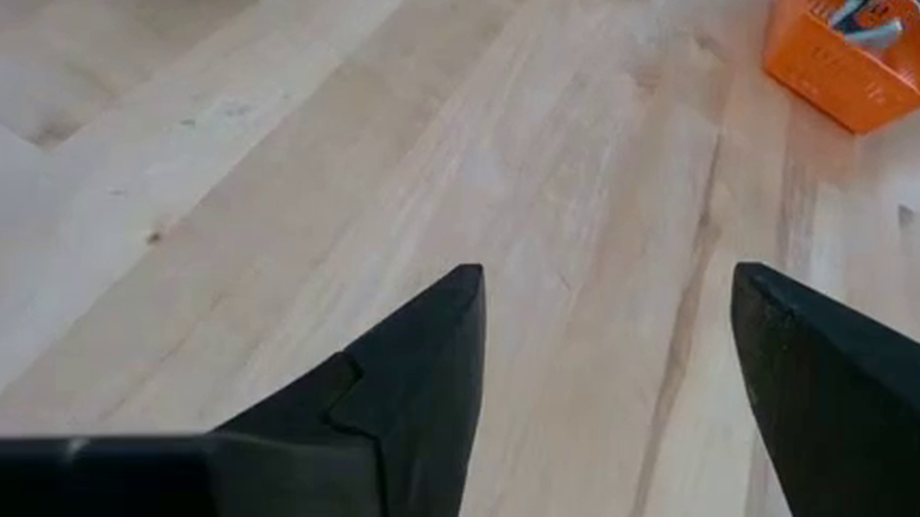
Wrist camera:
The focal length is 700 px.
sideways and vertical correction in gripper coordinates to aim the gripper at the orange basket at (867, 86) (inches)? 8 in to the right / 2 in down
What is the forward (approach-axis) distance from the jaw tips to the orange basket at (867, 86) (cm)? 36 cm
